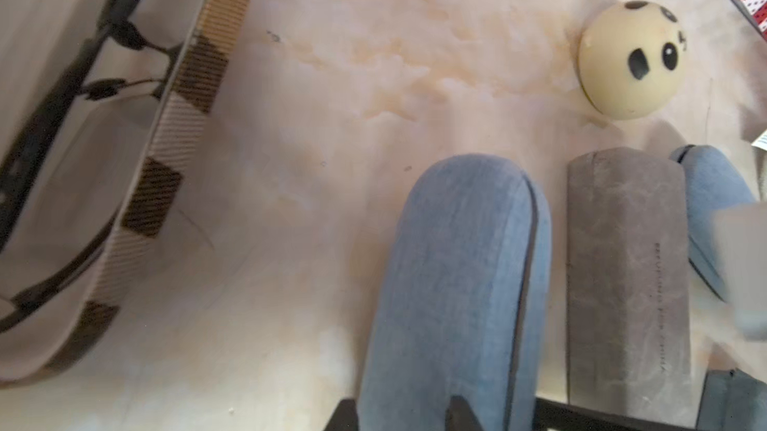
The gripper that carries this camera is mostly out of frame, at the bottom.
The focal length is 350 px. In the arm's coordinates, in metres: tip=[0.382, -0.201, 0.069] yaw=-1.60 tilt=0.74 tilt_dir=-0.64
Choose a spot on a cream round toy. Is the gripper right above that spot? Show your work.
Cream round toy: pixel (631, 52)
Spot straight below the gripper: (335, 363)
Gap right in the picture ~ 0.162 m
Gap up in the picture ~ 0.153 m
Picture right, in the arm's axes = (cos(yaw), sin(yaw)) = (cos(-1.60), sin(-1.60)) = (-0.029, -1.000)
Picture up, in the arm's axes = (-sin(yaw), cos(yaw)) = (1.000, -0.029)
Move = gap right * picture right + gap up * picture up = 0.162 * (-0.029, -1.000) + 0.153 * (1.000, -0.029) = (0.148, -0.166) m
Goal = tip + move = (0.382, -0.201) + (0.148, -0.166) = (0.530, -0.367) m
Length of the move = sqrt(0.148**2 + (-0.166)**2) = 0.222 m
Lined up (within 0.02 m)? 0.222 >= 0.02, so no
